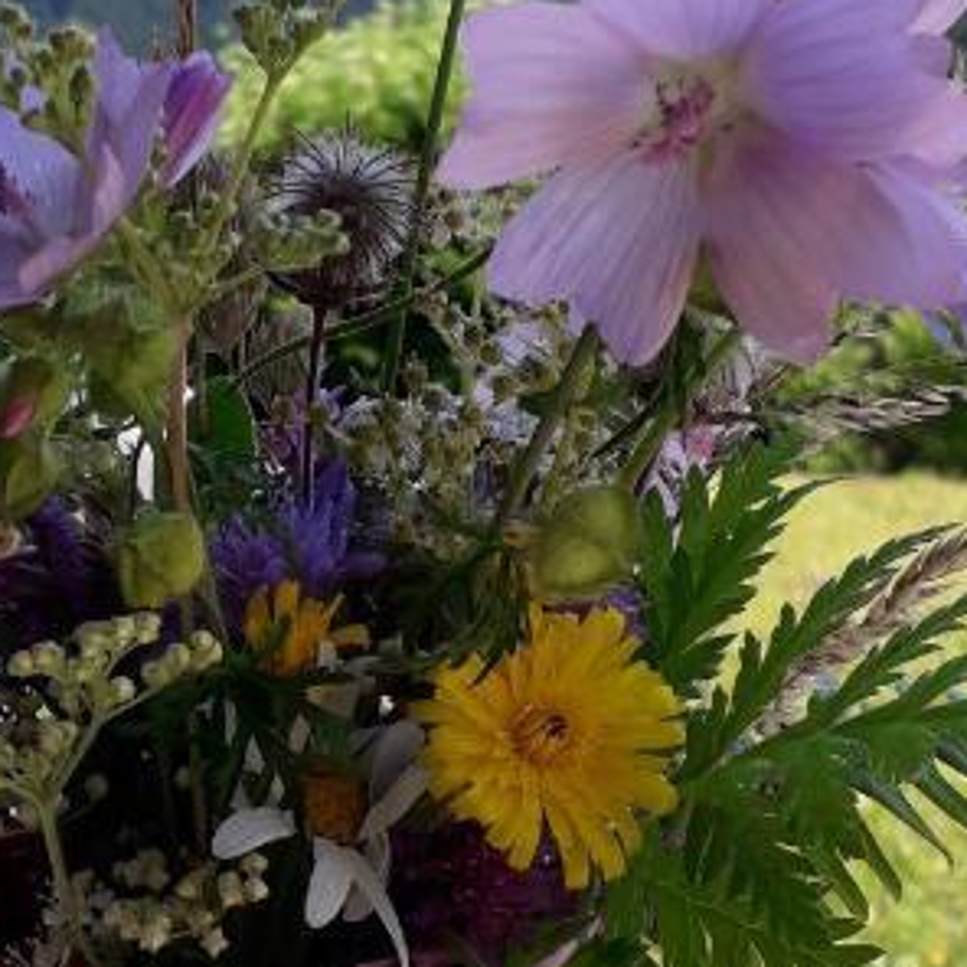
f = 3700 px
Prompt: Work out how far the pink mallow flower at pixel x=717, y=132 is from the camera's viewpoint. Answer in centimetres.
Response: Approx. 51.1 centimetres.

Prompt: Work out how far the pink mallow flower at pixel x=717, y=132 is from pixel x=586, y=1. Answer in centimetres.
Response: Approx. 2.7 centimetres.

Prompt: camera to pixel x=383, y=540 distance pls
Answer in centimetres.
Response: Approx. 57.7 centimetres.

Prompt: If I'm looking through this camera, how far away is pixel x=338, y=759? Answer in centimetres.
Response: Approx. 56.3 centimetres.

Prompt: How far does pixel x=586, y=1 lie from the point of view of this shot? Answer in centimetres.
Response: Approx. 50.3 centimetres.

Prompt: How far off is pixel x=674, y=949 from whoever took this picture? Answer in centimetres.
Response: Approx. 57.2 centimetres.

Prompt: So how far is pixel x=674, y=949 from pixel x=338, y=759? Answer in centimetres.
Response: Approx. 6.1 centimetres.

